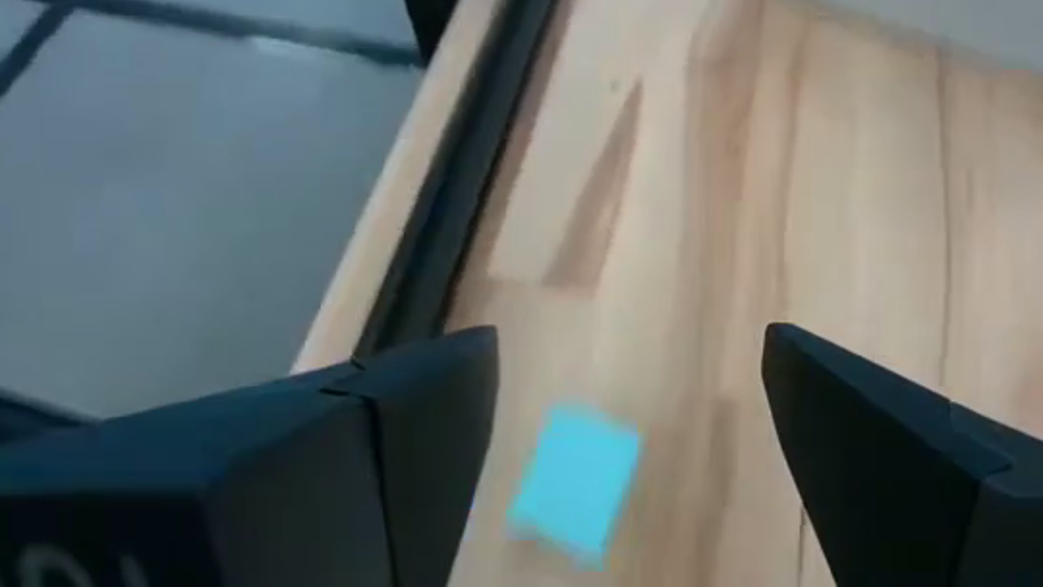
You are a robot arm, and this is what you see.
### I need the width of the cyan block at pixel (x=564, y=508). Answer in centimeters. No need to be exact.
Approx. 3 cm

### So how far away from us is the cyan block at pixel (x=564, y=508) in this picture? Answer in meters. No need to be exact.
Approx. 0.19 m

